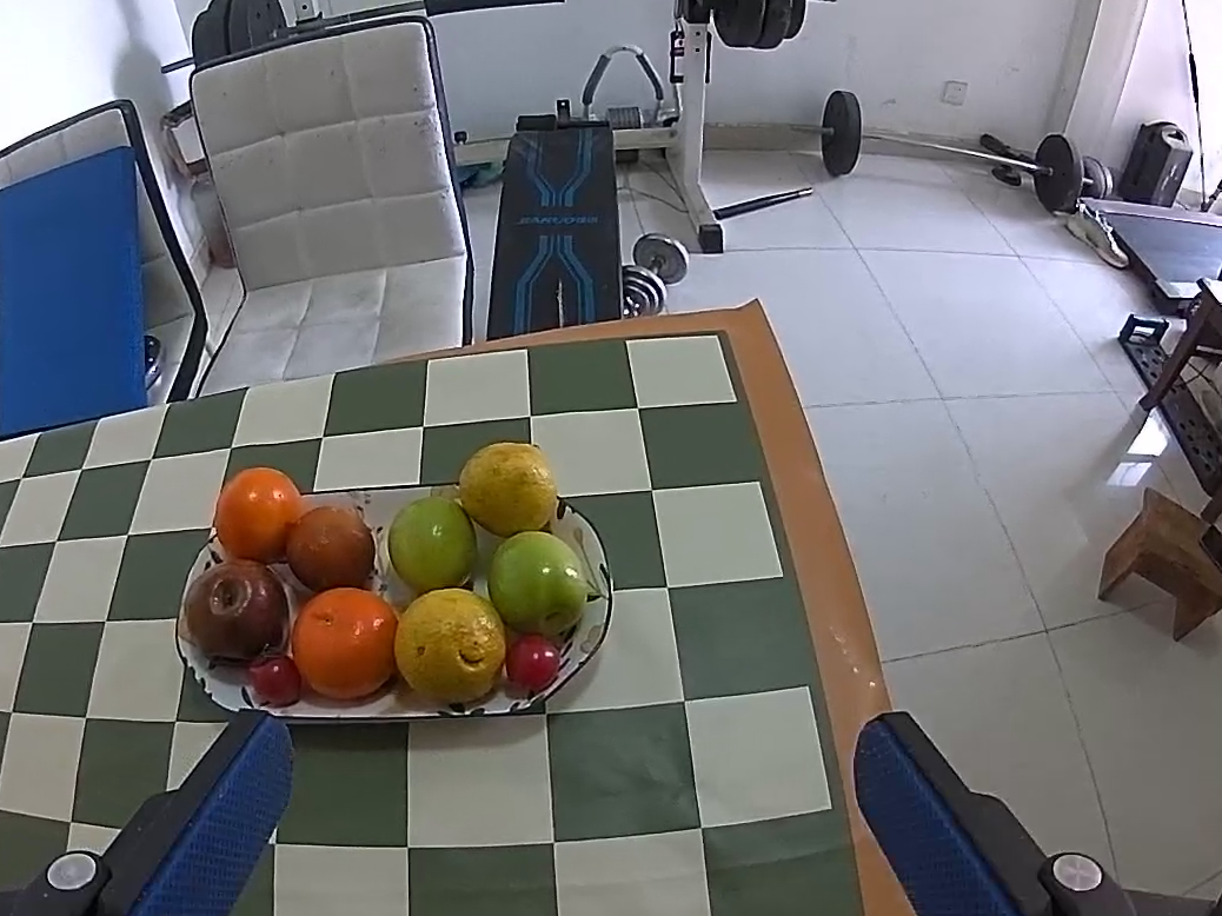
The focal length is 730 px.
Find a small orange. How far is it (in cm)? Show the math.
Pixel: (343, 637)
Opposite edges: (344, 586), (344, 698)
Span in pixels = 698 − 586 = 112 px
Physical span ≈ 6.1 cm
Distance from the camera = focal length × physical span / span in pixels = 730 × 6.1 / 112 = 39.8 cm
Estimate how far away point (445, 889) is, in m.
0.342
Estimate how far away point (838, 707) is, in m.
0.387
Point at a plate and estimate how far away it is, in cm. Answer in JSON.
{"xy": [219, 679], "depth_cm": 39.2}
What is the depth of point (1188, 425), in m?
1.372
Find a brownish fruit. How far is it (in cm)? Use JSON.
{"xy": [330, 541], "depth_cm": 40.4}
